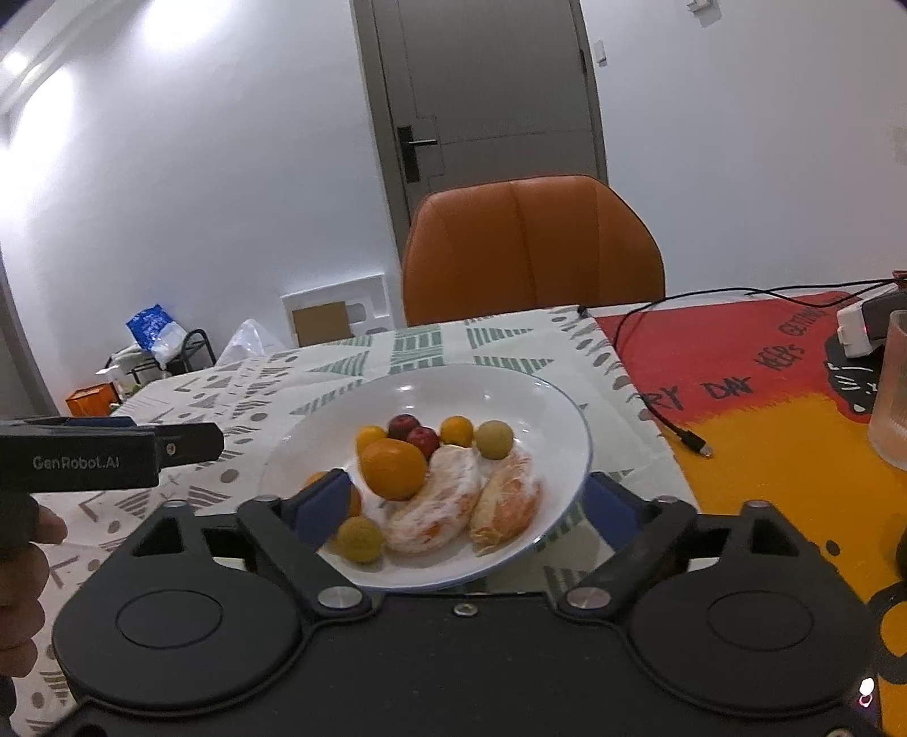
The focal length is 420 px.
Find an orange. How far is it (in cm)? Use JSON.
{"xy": [393, 469], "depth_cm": 24.8}
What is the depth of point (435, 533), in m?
0.218
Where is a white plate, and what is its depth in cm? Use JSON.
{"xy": [562, 409], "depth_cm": 27.4}
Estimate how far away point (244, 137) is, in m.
1.403
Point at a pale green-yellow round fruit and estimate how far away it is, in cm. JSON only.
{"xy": [494, 440], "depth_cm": 27.7}
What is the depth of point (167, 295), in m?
1.678
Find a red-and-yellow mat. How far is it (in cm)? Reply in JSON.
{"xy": [765, 443], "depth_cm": 25.7}
